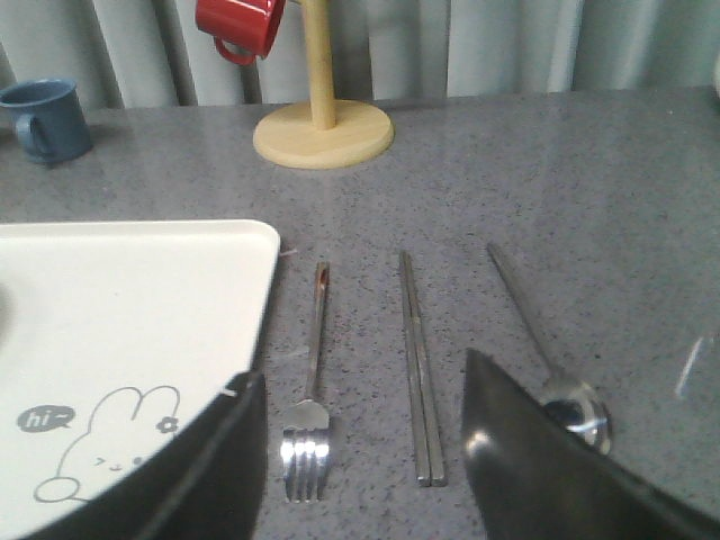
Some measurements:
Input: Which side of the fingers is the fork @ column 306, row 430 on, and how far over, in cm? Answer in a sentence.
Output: Laterally, the fork @ column 306, row 430 lies away from the gripper tips by 3.1 cm to the left.
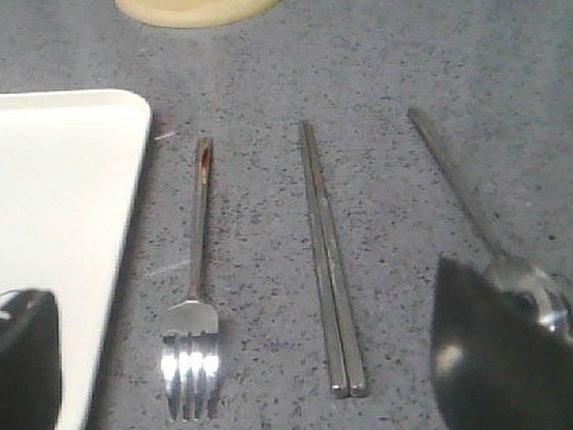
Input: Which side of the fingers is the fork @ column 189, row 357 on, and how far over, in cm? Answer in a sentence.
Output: Laterally, the fork @ column 189, row 357 lies away from the gripper tips by 2.4 cm to the left.
